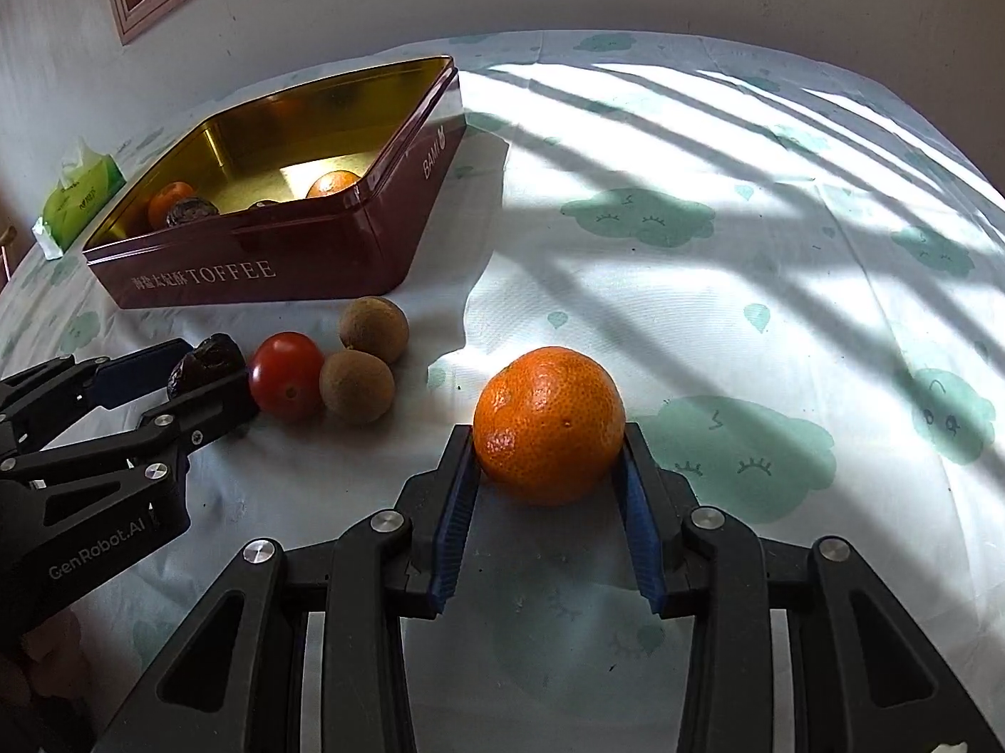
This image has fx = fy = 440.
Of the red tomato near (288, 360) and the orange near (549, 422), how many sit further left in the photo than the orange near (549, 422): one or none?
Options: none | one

one

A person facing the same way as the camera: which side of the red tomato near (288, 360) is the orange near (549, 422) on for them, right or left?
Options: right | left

right

